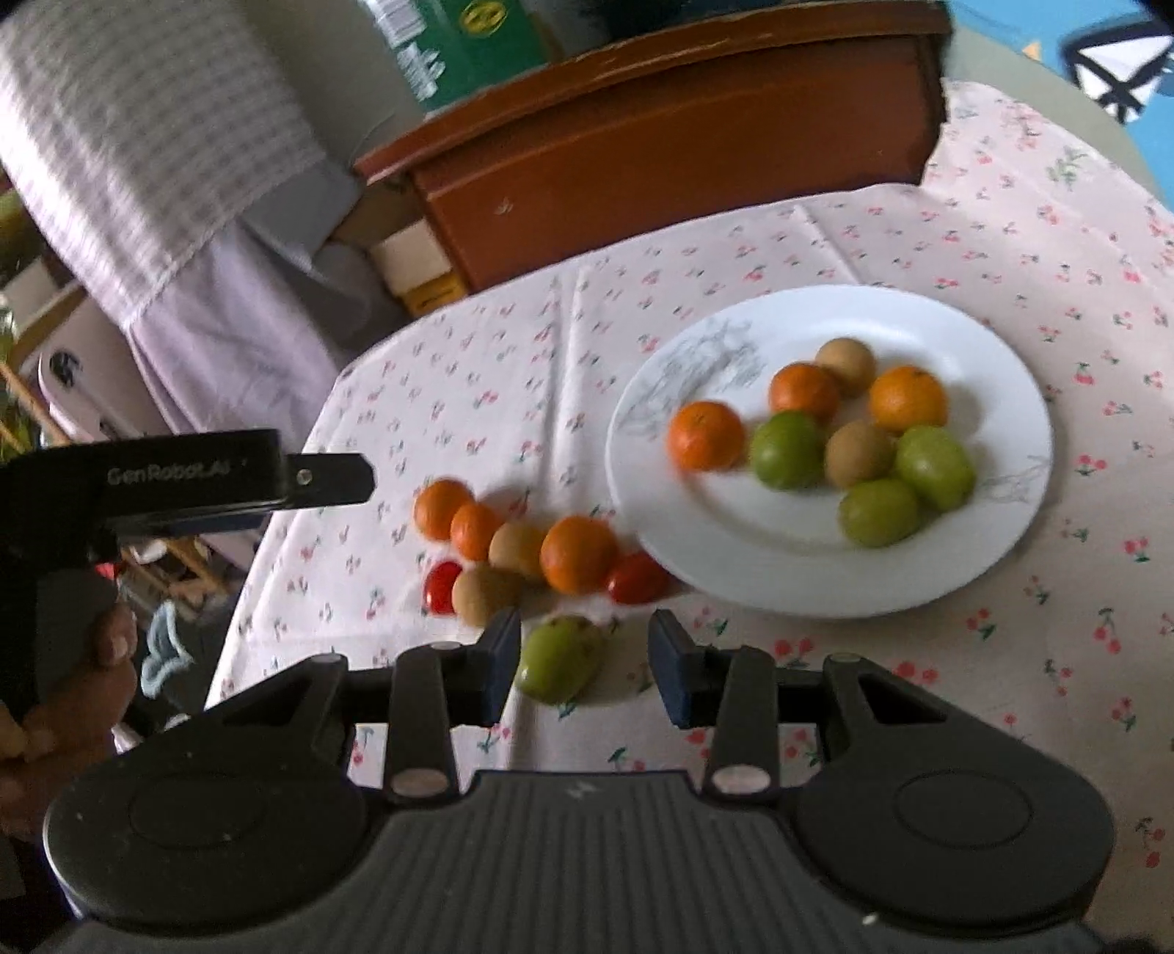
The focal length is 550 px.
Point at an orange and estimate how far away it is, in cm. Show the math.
Location: (706, 435)
Edges: (706, 401), (706, 470)
Apparent span = 470 - 401 = 69 px
Real span: about 2.9 cm
Depth = focal length * real span / apparent span = 550 * 2.9 / 69 = 23.1 cm
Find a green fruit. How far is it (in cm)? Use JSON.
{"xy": [935, 465], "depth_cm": 16.2}
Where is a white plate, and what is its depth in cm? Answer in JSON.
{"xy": [752, 544], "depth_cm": 19.3}
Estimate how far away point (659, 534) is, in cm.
20.8
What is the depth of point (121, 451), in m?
0.10
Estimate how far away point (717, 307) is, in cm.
31.5
